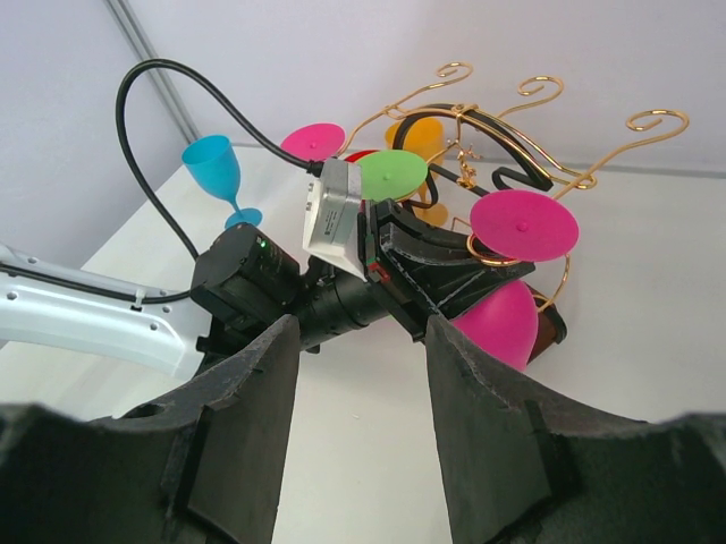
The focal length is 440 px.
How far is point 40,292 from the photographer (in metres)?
0.309

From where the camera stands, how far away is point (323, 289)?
1.115ft

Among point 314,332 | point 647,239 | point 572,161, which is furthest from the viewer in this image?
point 572,161

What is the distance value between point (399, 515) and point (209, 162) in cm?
56.7

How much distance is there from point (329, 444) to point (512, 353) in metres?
0.270

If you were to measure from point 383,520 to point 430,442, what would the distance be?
9.7 cm

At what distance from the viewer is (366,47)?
77.1cm

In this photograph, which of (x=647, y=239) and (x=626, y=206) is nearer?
(x=647, y=239)

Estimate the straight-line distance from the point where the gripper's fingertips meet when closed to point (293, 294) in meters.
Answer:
0.194

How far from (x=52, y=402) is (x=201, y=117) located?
0.710m

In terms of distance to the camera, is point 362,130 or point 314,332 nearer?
point 314,332

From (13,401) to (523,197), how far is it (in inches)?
30.95

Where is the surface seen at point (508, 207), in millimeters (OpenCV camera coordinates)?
(105, -47, 328)

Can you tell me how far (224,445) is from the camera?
0.068 metres

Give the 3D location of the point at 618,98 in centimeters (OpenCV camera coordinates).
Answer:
(39.2, -27.0, 68.1)

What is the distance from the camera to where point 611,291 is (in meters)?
0.590

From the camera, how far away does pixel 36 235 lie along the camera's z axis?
837 millimetres

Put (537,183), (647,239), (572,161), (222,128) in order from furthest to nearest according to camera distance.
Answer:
1. (222,128)
2. (572,161)
3. (647,239)
4. (537,183)

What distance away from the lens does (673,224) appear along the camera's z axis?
0.641m

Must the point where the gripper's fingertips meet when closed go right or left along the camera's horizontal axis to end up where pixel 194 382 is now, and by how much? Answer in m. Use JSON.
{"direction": "left", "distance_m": 0.033}

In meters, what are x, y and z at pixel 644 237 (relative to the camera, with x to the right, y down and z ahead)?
(0.404, -0.050, 0.637)

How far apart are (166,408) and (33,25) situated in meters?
1.005

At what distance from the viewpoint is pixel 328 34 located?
782 millimetres

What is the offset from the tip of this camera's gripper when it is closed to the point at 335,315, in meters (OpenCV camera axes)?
(-0.022, 0.017, 0.191)

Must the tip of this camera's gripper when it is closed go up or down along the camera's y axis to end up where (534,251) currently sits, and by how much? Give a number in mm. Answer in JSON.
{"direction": "up", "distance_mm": 31}

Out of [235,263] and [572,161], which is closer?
[235,263]

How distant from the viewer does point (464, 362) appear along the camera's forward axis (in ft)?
0.328
